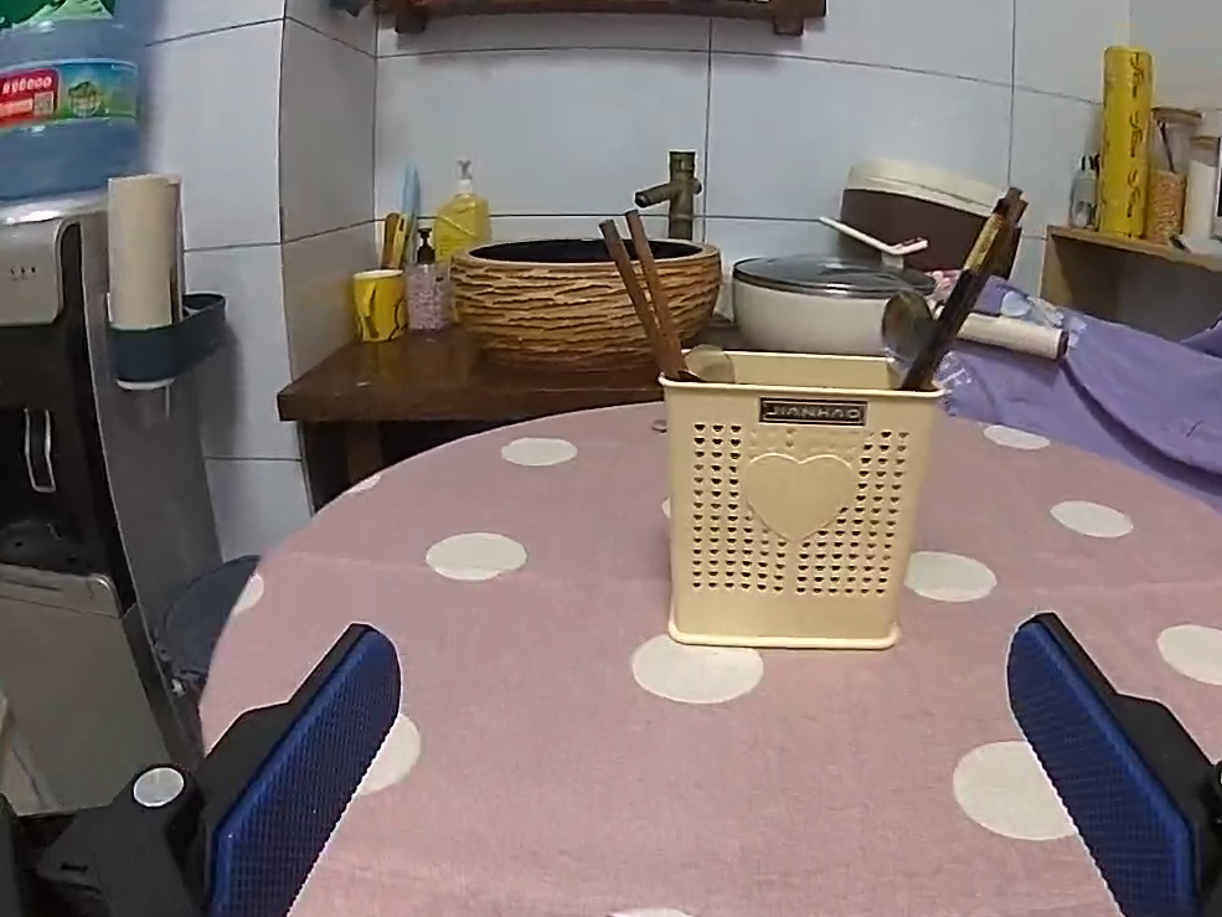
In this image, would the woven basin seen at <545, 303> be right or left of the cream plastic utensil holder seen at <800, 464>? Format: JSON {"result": "left"}
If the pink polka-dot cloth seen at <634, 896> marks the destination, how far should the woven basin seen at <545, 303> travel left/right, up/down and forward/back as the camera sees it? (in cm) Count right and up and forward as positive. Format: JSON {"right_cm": 16.9, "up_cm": -31.8, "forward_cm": -66.4}
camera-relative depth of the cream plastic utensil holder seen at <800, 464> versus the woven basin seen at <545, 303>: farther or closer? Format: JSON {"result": "closer"}
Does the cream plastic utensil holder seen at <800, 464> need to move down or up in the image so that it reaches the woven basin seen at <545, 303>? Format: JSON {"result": "up"}
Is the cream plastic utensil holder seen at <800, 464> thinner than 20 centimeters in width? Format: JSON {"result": true}
